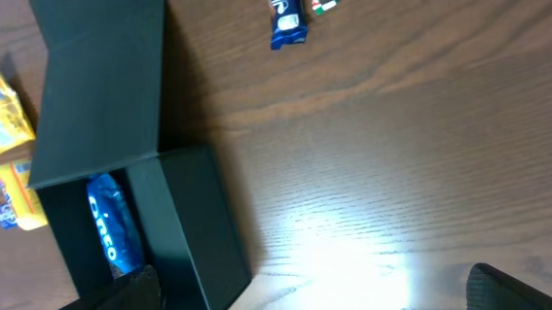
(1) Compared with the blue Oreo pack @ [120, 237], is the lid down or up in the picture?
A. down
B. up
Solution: B
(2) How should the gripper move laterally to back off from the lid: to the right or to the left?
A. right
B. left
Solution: A
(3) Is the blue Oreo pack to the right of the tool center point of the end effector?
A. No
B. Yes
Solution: A
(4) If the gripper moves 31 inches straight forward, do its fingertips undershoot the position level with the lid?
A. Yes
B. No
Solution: B
